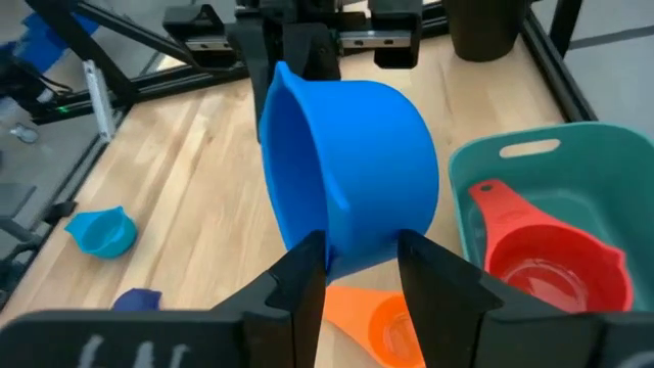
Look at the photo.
Is the red cup at (538, 251) leftward or rightward of the gripper? Reply in plain English. The red cup at (538, 251)? right.
Find the depth of the red cup at (538, 251). Reply in plain English. Estimated at 26.6 centimetres.
Up-down offset from the TCP line to the red cup at (538, 251), per the wrist camera? Reply in plain English. Around 8.7 centimetres down, I think.
